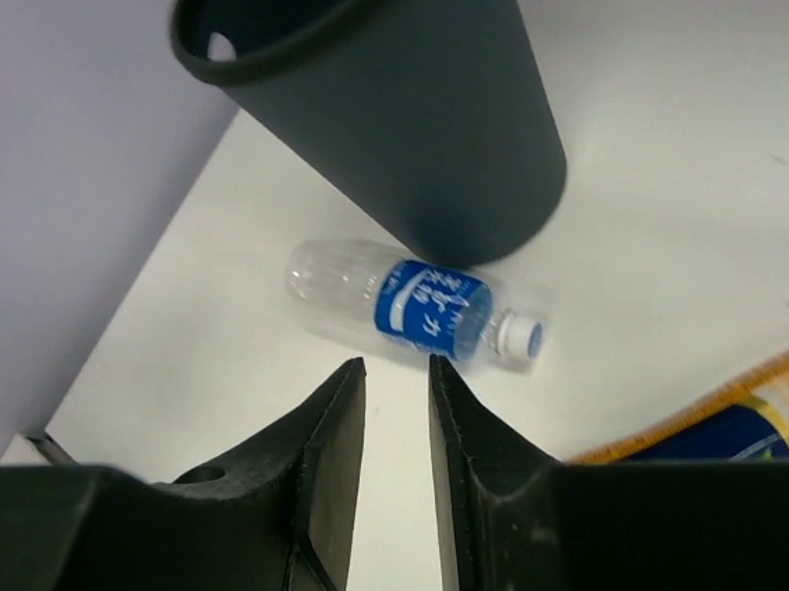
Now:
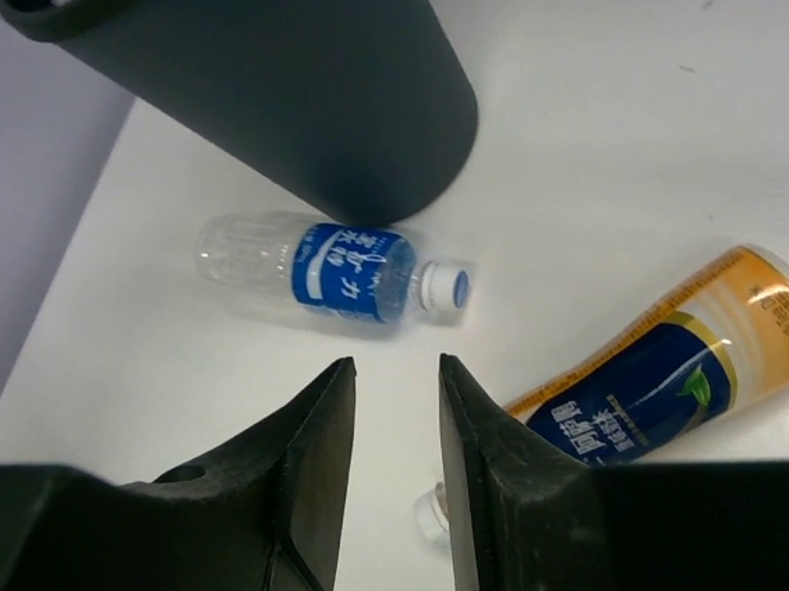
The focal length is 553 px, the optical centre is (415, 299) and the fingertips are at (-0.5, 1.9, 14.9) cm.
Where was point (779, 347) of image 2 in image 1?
out of view
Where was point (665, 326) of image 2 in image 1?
[738, 408]
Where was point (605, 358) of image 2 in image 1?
[676, 429]
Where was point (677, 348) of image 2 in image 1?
[748, 429]
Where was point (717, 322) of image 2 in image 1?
out of view
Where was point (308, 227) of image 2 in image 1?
[396, 262]
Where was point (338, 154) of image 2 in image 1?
[437, 201]
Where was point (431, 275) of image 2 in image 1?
[509, 323]
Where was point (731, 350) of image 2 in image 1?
out of view
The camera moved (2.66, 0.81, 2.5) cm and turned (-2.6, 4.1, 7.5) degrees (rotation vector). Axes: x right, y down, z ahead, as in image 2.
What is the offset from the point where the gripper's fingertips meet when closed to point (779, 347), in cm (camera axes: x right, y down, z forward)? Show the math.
Match in image 1: out of view, so can't triangulate
Depth by eye ~ 22.9 cm
Right of the camera ~ 15.3 cm
Down from the camera ~ 2.0 cm
Offset = (right, down, depth) - fingertips = (15.3, 2.0, 22.9) - (-0.5, 1.9, 14.9) = (15.8, 0.1, 8.0) cm
Would the fingertips close on that exact spot? no
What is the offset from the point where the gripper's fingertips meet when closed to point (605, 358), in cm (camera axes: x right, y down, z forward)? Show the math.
Match in image 1: (676, 429)
Lens distortion: small
With the camera's turn undone = (676, 429) rotated by (2.6, -4.1, -7.5) degrees = (640, 368)
Disparity in x = 640 - 605 = 35 px
Pixels from centre = 640 - 415 = 225 px
Depth = (focal length * move right - pixels from centre * move ahead) / disparity = (553 * 2.66 - 225 * 2.5) / 35 = (1470.98 - 562.5) / 35 = 908.48 / 35 = 26.0 cm
Right of the camera = (x - centre x) * depth / focal length = (605 - 415) * 26.0 / 553 = 8.9 cm
Down from the camera = (y - centre y) * depth / focal length = (358 - 299) * 26.0 / 553 = 2.8 cm
Offset = (right, down, depth) - fingertips = (8.9, 2.8, 26.0) - (-0.5, 1.9, 14.9) = (9.4, 0.9, 11.1) cm
Would the fingertips close on that exact spot? no
